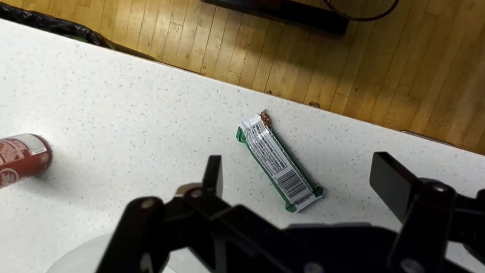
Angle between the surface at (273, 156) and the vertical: 89°
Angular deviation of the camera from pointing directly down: 11°
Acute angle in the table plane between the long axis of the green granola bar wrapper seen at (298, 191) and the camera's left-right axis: 54°
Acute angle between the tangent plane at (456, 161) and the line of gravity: 90°
